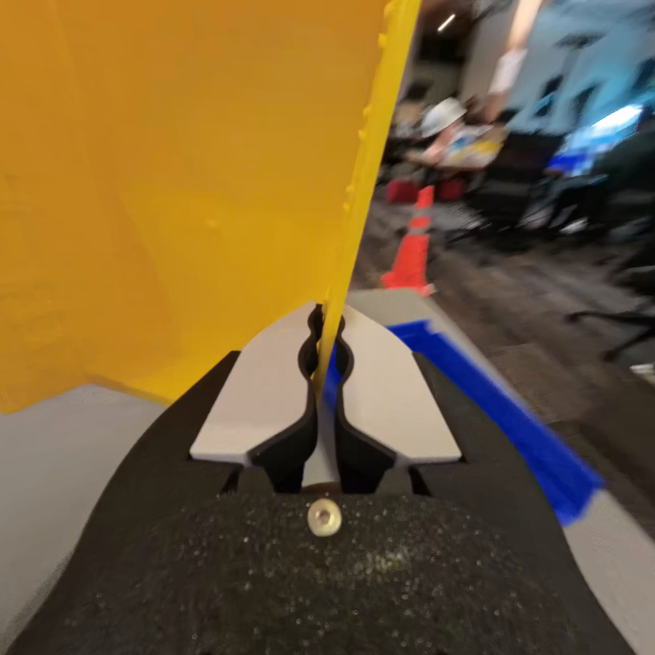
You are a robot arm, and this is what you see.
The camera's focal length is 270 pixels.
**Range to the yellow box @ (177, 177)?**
172 mm.

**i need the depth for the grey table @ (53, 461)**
350 mm.

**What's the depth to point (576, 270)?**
2574 mm.

